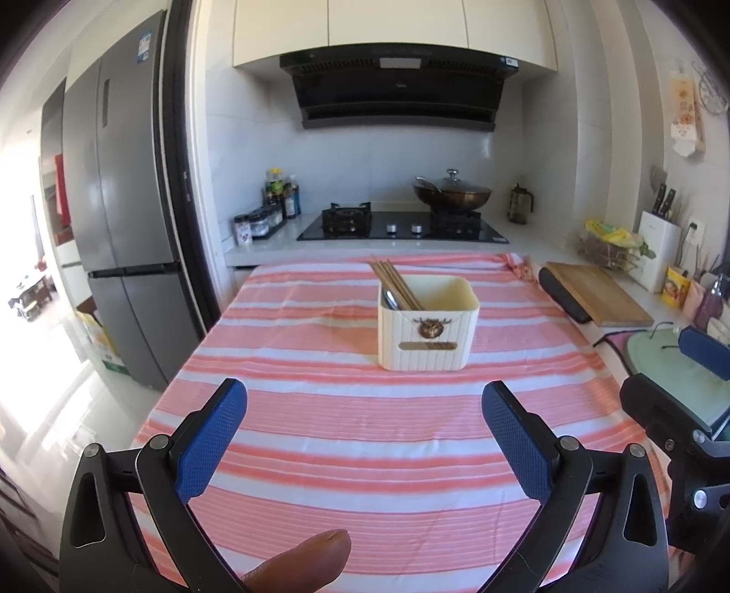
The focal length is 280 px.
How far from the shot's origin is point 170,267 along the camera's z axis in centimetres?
87.2

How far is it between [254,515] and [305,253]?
29.08 inches

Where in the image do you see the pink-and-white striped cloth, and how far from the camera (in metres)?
(319, 410), 0.402 metres

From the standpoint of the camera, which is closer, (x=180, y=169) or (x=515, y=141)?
(x=180, y=169)

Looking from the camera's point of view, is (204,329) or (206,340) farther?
(204,329)

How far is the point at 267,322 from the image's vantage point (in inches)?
24.17

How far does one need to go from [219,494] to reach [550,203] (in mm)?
1347

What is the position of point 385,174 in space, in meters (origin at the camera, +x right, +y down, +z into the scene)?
(0.111, -0.619, 1.266)

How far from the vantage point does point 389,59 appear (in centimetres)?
75.3

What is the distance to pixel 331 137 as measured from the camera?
1188 mm

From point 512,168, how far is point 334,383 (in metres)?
1.337

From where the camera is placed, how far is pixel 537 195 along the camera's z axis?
103.3cm

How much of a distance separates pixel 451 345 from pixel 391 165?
1081 mm

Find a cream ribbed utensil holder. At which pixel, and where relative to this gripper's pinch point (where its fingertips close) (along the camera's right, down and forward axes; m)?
(426, 333), offset (0.099, 0.013, 0.295)

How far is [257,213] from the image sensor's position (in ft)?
3.211

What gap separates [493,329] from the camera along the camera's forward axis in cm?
55.6

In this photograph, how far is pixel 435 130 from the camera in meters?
1.133

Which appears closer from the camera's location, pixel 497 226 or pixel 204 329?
pixel 204 329

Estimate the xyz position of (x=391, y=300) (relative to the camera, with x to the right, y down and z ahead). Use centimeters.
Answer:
(5.1, -0.3, 49.5)
